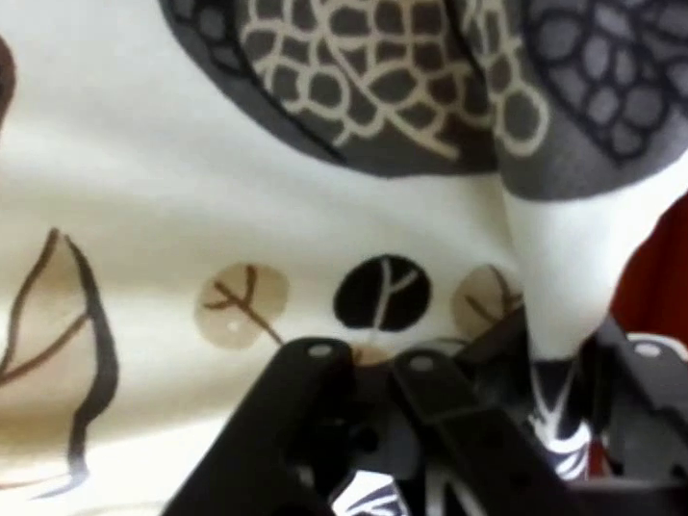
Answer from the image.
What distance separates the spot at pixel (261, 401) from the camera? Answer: 10.9 cm
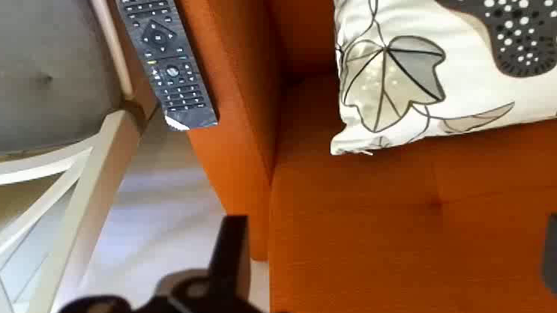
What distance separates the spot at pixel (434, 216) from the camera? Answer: 56.5 cm
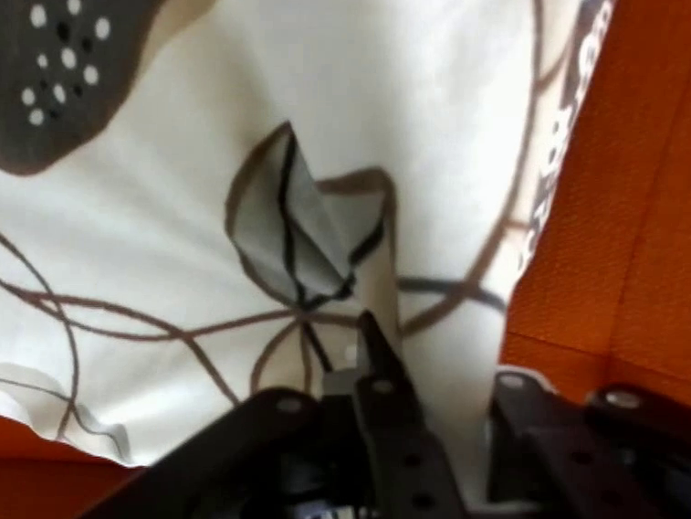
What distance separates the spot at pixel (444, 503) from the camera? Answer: 8.8 cm
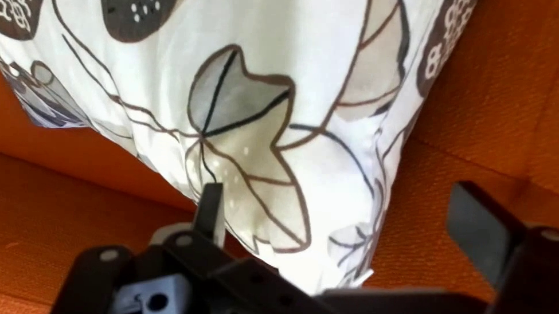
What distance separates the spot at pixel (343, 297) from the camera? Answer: 9.7 cm
